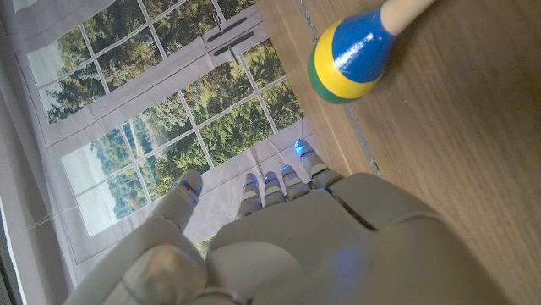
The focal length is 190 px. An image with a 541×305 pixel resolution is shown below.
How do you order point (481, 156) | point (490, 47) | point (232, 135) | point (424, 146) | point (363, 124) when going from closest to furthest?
point (490, 47)
point (481, 156)
point (424, 146)
point (363, 124)
point (232, 135)

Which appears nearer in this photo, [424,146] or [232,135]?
[424,146]

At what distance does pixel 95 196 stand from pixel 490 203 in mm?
744

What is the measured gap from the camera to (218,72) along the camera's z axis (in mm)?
526

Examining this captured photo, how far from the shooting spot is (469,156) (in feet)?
0.382

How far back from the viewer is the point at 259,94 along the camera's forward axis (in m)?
0.516

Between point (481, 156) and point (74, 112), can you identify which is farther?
point (74, 112)

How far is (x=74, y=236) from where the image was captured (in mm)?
523

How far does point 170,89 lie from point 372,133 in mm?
529

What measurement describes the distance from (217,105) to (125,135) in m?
0.275

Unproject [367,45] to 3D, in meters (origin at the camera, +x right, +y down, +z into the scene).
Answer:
(0.061, -0.062, 0.115)

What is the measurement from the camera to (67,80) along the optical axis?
22.30 inches

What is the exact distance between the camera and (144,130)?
0.532m

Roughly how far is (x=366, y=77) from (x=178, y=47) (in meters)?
0.571

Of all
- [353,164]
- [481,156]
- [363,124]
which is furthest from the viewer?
[353,164]

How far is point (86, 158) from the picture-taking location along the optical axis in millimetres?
540

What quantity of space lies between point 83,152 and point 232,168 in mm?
439

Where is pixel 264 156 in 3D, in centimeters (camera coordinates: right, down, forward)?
(-0.6, -0.1, 50.6)

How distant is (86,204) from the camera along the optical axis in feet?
1.735

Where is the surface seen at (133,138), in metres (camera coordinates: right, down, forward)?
(-0.376, -0.047, 0.534)

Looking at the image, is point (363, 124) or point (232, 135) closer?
point (363, 124)

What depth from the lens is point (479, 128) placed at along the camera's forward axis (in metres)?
0.105

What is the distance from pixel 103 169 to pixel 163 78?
29.1 cm
